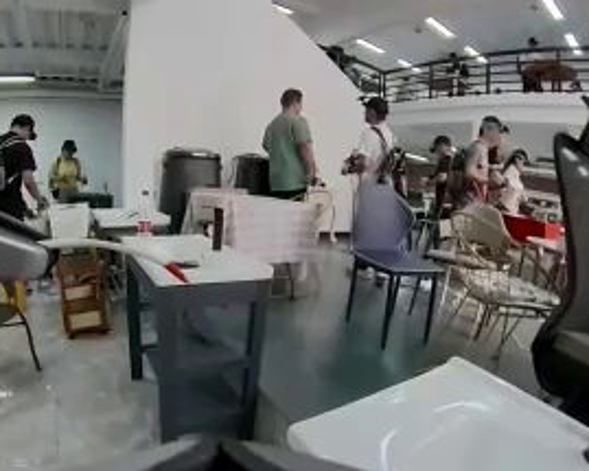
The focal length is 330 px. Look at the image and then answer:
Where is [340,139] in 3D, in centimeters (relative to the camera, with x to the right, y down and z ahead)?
(71.8, -146.7, 510.6)

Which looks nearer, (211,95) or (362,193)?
(362,193)

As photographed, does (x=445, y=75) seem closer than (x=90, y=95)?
No

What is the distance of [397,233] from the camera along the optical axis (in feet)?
6.73

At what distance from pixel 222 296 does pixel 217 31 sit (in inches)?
135.22

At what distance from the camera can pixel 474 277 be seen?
1362mm

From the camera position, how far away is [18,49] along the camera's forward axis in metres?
3.31

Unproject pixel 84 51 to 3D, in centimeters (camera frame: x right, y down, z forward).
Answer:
(-282.7, -274.5, 386.2)

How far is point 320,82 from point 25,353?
4.81 meters

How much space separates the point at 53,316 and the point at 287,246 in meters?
1.85

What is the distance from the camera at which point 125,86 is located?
2492 mm

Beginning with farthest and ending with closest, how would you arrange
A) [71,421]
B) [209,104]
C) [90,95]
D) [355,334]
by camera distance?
1. [90,95]
2. [209,104]
3. [355,334]
4. [71,421]

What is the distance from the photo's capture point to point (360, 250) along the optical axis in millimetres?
1915

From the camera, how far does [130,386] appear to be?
1488 mm

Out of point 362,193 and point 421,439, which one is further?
point 362,193

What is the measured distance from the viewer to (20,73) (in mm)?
3695

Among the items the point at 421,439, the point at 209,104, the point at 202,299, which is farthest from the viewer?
the point at 209,104

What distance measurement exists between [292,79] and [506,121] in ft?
12.51

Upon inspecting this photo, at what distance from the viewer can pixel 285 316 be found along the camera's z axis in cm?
196.2

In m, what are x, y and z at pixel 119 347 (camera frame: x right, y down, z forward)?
(-1.114, 0.711, 1.839)

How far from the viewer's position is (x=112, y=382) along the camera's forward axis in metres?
1.48

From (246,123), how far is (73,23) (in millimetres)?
2400

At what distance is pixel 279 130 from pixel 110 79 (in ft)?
11.18
